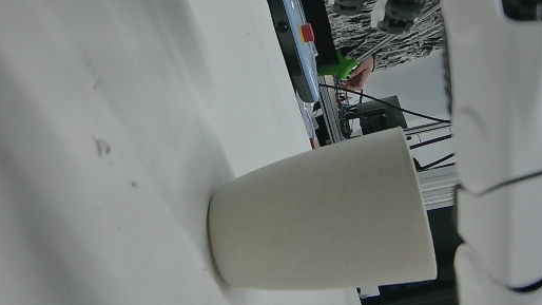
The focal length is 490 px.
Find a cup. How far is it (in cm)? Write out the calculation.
Location: (322, 212)
Opposite edges: (301, 155), (331, 288)
Apparent size = √((331 − 301)² + (288 − 155)²) = 136 px
Actual size ≈ 6.5 cm
Distance = focal length × actual size ÷ apparent size = 490 × 6.5 ÷ 136 = 23.4 cm
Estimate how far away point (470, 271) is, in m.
0.128
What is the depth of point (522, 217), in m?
0.105
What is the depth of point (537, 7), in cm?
7.6
